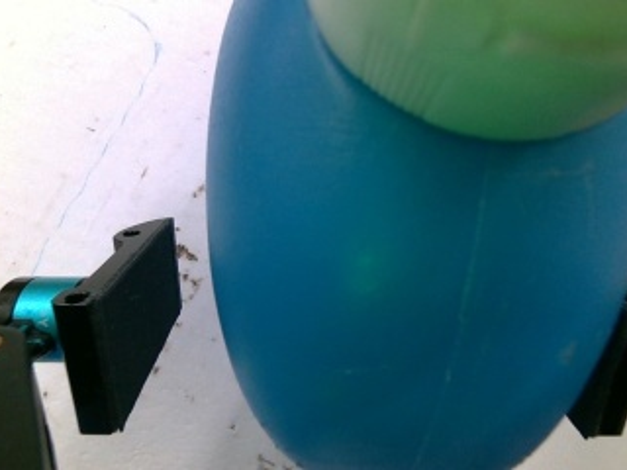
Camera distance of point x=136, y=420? 7.2 in from the camera.
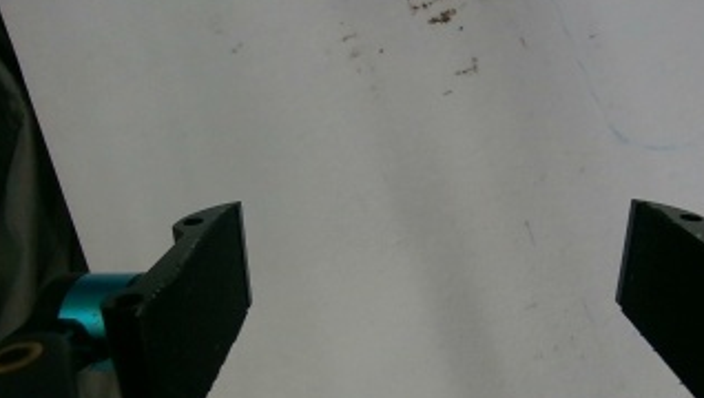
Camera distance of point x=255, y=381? 10.5 in from the camera.
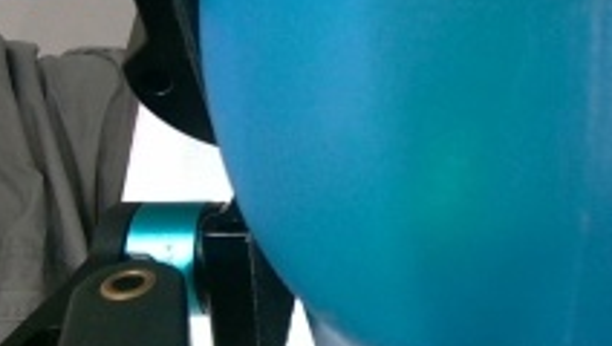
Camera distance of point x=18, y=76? 16.3 in from the camera.
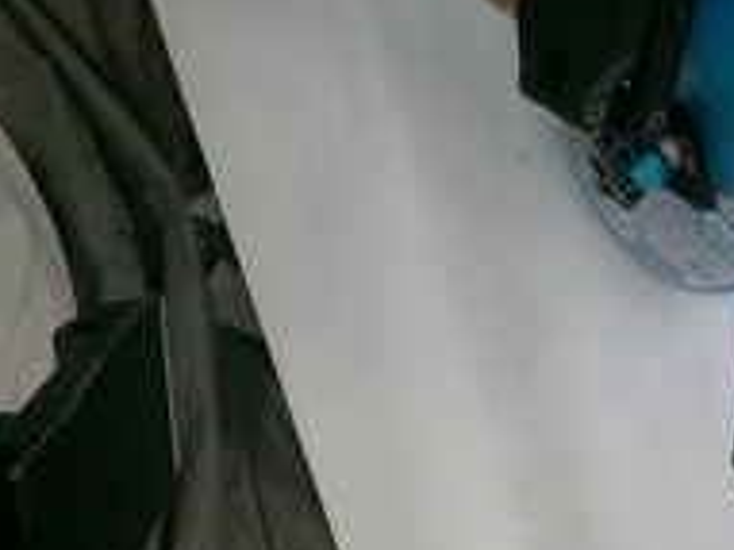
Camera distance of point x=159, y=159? 15.3 in from the camera.
